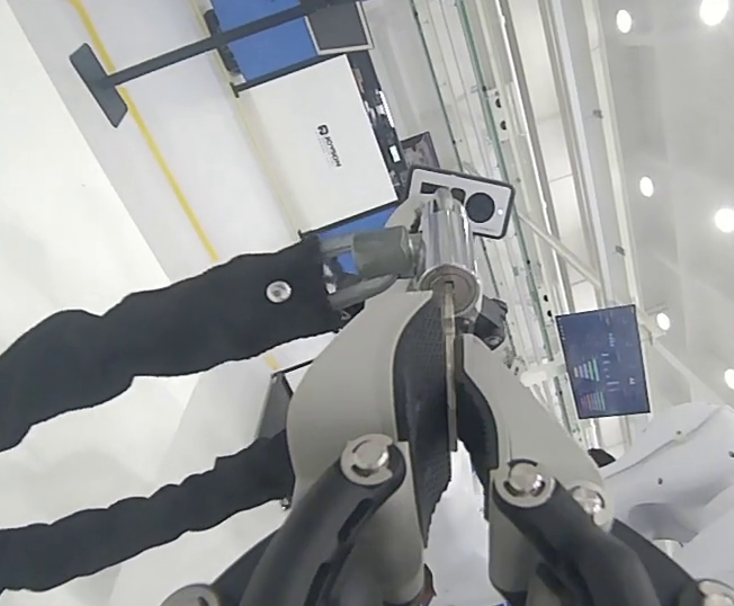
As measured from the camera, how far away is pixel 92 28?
8.290 feet

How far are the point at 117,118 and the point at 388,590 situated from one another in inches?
107.49

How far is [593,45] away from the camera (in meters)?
4.336

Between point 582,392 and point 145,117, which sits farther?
point 582,392

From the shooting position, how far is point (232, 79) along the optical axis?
4145 mm

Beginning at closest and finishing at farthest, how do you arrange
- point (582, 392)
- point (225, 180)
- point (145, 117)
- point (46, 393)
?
point (46, 393)
point (145, 117)
point (225, 180)
point (582, 392)

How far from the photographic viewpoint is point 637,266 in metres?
4.983

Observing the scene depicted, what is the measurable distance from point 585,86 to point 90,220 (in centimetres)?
490.4

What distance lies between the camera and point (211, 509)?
21.8cm

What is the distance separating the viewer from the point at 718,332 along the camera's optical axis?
14.519ft

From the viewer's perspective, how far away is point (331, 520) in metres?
0.081

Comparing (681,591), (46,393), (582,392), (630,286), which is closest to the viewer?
(681,591)

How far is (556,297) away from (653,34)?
8.991 ft

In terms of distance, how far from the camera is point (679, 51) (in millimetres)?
3970

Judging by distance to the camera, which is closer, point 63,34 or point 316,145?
point 63,34

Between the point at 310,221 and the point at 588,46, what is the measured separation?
108.69 inches

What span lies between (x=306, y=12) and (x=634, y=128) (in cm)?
347.6

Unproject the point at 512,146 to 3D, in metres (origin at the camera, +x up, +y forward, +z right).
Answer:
(1.626, 5.522, 1.513)

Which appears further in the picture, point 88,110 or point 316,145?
point 316,145

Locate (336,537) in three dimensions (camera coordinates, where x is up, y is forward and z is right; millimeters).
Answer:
(-35, 79, -5)

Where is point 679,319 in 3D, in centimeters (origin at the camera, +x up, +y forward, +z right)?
(-14.4, 481.6, 301.0)

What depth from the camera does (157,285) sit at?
0.625m

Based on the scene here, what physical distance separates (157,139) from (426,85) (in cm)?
328.5
